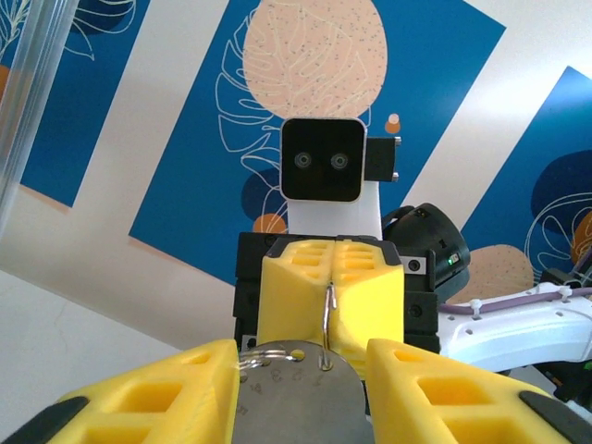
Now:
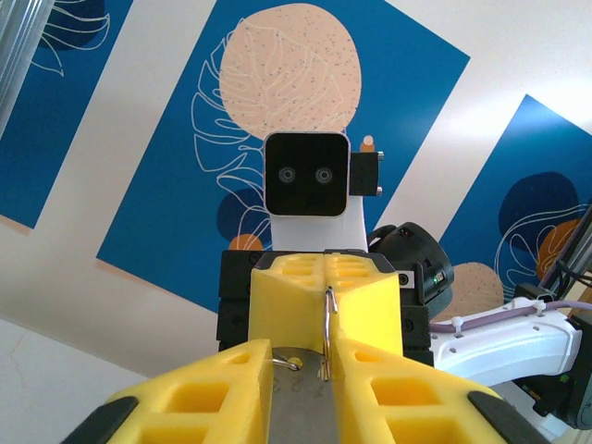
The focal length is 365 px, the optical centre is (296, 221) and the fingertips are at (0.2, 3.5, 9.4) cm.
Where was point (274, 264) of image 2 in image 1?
[285, 251]
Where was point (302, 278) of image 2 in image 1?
[308, 269]
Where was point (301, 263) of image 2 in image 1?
[311, 251]
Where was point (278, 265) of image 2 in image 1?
[289, 252]
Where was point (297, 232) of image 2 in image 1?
[313, 216]
